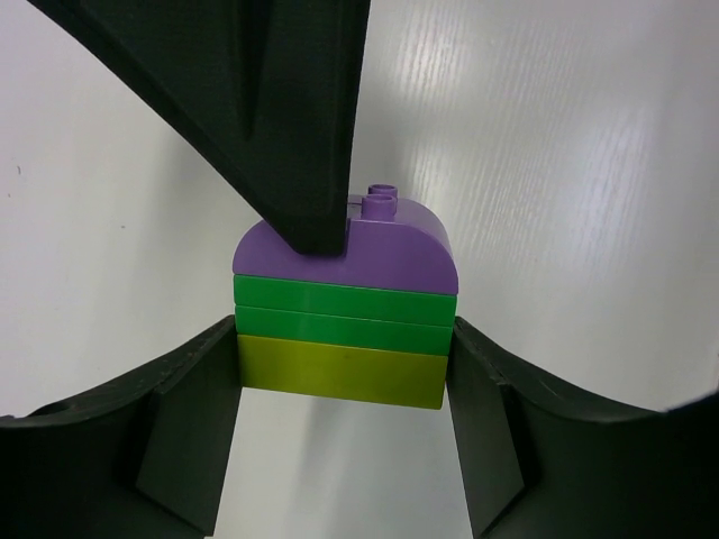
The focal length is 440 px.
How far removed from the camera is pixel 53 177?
1.035 ft

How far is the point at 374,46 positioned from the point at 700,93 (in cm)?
20.0

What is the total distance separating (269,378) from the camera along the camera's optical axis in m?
0.135

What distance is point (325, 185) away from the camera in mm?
104

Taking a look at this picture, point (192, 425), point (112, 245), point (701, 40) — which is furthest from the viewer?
point (112, 245)

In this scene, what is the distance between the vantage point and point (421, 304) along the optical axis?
0.121m

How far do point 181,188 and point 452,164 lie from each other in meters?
0.184

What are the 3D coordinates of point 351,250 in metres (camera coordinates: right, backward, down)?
(-0.003, -0.119, -0.005)

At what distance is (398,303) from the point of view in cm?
12.2

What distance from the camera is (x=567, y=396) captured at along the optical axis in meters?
0.076

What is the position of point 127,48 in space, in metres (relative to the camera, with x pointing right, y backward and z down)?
(-0.044, -0.082, -0.041)

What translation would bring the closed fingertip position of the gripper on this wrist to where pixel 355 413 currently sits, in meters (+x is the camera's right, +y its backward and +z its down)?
(0.001, -0.143, 0.077)

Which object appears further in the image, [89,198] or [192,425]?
[89,198]

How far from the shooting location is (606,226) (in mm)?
270

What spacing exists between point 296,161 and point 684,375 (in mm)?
283

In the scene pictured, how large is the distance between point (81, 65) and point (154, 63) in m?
0.297

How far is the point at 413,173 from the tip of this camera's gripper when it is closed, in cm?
16.1

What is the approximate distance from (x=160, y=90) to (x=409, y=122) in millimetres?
216

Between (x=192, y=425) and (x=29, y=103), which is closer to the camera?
(x=192, y=425)

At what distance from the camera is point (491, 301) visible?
0.917 feet

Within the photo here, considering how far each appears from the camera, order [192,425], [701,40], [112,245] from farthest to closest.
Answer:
[112,245] > [701,40] > [192,425]

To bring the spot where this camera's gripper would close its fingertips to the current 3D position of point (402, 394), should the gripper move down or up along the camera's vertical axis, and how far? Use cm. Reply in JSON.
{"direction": "down", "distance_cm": 1.9}

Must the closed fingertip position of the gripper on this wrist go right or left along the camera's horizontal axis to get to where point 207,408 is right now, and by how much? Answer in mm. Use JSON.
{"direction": "left", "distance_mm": 32}

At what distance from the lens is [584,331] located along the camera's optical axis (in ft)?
0.895

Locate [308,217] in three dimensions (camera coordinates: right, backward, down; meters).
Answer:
(-0.013, -0.107, -0.013)

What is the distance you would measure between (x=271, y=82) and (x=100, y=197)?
10.90 inches
